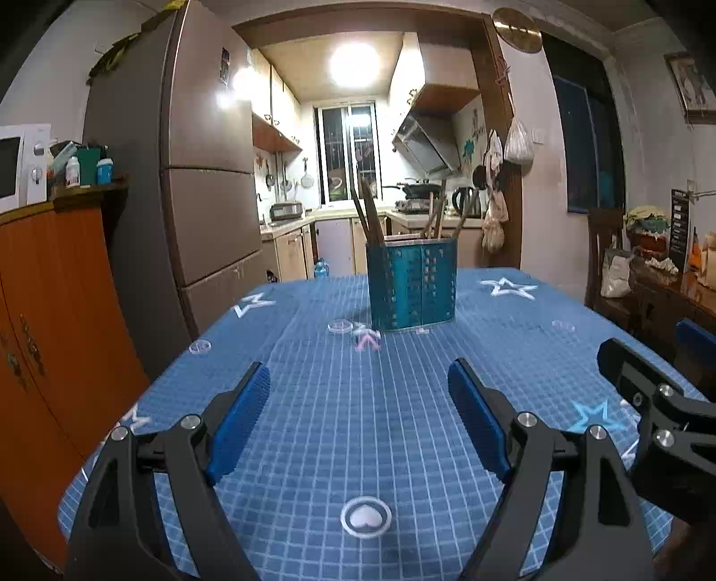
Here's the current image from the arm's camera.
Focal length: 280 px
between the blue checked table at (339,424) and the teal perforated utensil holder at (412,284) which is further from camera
The teal perforated utensil holder
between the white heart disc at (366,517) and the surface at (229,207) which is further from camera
The surface at (229,207)
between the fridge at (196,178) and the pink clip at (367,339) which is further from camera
The fridge
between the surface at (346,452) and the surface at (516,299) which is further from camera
The surface at (516,299)
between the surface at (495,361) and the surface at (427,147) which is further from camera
The surface at (427,147)
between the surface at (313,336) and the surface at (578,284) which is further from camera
The surface at (578,284)
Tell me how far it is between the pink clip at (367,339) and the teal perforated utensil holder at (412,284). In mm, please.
Approximately 108 millimeters
